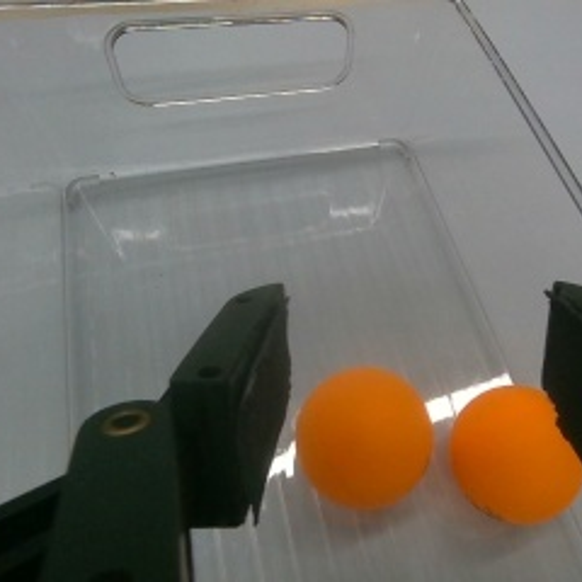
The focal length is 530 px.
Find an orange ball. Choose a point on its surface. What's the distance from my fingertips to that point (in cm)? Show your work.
Where the fingertips would meet: pixel (411, 326), depth ≈ 11.4 cm
Orange ball: pixel (364, 432), depth ≈ 15.2 cm
Ahead = object depth - fingertip depth = 15.2 - 11.4 = 3.8 cm
Right of the fingertips ≈ -1.0 cm
Down from the fingertips ≈ 3.4 cm
Straight-line distance = √(ahead² + right² + down²) = √(3.8² + (-1.0)² + 3.4²) = 5.2 cm
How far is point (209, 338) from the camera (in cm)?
8.4
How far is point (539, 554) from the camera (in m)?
0.171
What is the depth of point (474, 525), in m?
0.172
